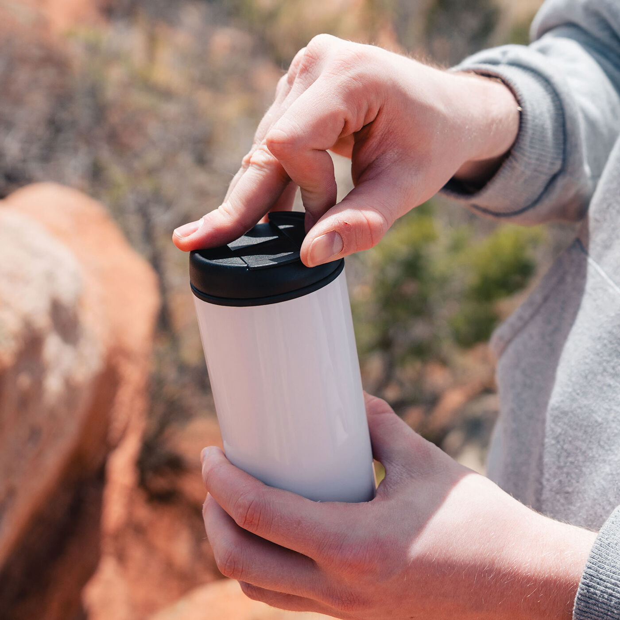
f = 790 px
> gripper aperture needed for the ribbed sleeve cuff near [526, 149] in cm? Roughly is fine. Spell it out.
Nine centimetres
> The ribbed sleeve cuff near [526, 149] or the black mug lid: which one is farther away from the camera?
The ribbed sleeve cuff
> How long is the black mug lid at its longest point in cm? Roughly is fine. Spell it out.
Seven centimetres
